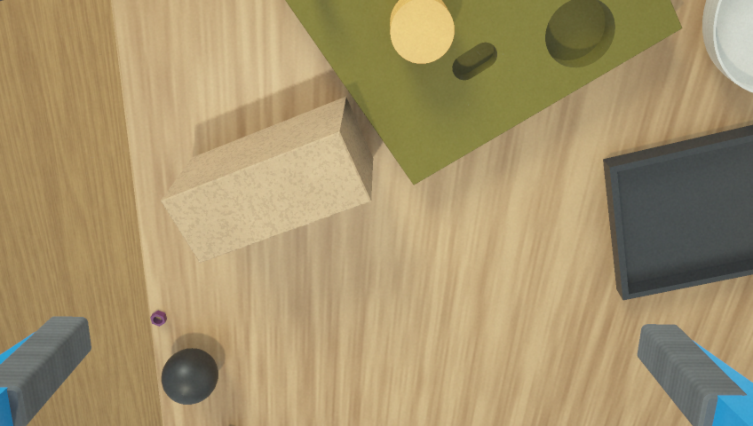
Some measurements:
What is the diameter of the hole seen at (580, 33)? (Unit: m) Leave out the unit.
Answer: 0.037
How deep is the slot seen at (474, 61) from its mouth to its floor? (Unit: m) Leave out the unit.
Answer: 0.012
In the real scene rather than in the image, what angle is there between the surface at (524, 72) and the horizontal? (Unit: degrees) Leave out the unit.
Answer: 0
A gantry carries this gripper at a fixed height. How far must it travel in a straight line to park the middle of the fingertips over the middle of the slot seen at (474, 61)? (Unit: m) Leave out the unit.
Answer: 0.053
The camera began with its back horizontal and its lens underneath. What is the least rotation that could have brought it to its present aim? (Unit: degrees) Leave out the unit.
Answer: 27
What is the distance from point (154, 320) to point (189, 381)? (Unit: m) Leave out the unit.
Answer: 0.052
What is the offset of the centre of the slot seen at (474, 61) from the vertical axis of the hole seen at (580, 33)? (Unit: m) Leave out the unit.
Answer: 0.057
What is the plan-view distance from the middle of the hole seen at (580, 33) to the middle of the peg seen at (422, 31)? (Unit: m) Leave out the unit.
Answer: 0.086
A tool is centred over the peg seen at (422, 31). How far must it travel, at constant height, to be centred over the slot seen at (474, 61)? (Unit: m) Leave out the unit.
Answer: 0.037
